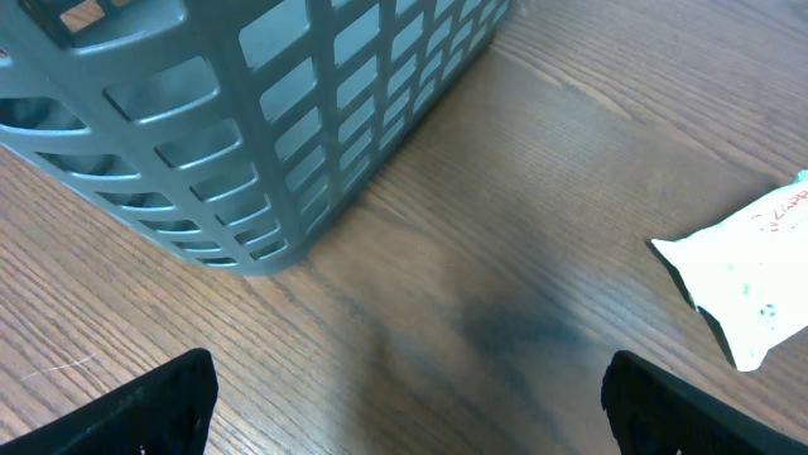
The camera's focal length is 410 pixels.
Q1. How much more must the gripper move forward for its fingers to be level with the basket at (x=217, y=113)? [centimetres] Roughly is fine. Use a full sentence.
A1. Counting only the direction the gripper points, the basket at (x=217, y=113) is ahead of the jaw tips by 5 centimeters.

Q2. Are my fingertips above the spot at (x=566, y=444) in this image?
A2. Yes.

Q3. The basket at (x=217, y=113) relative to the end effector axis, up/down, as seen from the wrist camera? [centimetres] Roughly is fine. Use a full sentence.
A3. The tool-frame vertical offset from the gripper line to the basket at (x=217, y=113) comes out to 5 centimeters up.

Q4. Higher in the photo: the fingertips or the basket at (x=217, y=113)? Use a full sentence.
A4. In the photo, the basket at (x=217, y=113) appears higher than the fingertips.

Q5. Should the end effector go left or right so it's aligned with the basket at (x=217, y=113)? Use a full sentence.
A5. For alignment with the basket at (x=217, y=113), the direction of travel is left.

